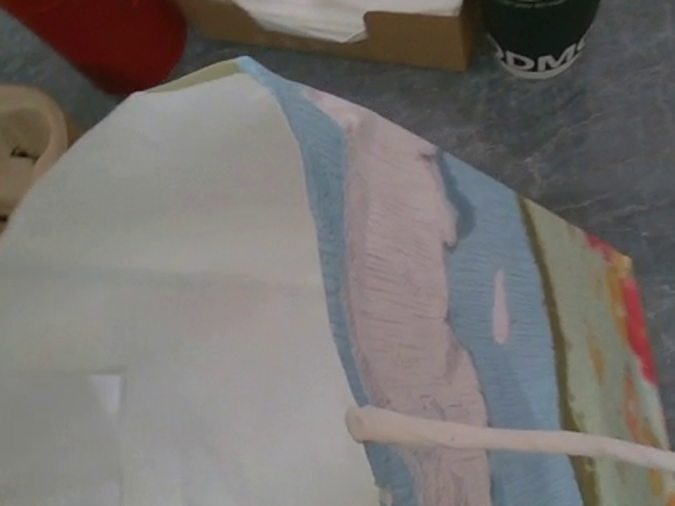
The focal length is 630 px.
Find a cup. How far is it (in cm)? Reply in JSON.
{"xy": [539, 2], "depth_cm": 32.4}
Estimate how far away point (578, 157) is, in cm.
39.9
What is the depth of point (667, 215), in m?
0.383
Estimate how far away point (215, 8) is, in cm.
42.3
